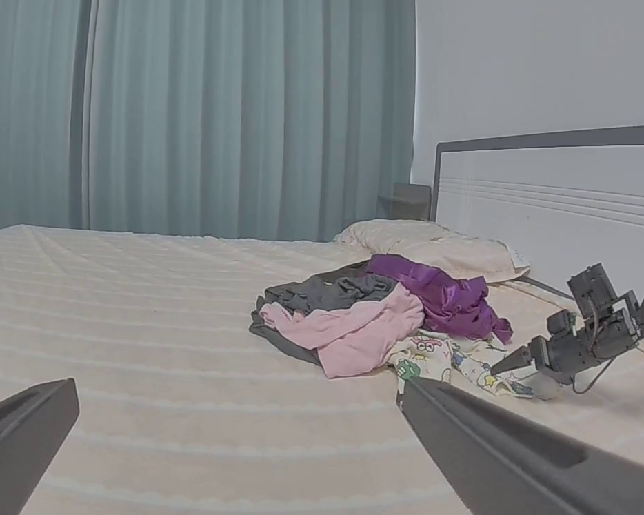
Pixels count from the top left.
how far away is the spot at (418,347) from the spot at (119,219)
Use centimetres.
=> 161.2 centimetres
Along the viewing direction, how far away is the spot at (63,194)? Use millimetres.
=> 1503 millimetres
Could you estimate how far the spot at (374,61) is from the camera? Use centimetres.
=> 177.0 centimetres
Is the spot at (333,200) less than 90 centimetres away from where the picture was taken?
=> nope
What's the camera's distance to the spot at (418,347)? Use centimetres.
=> 59.1 centimetres
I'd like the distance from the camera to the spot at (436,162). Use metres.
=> 1.641 metres
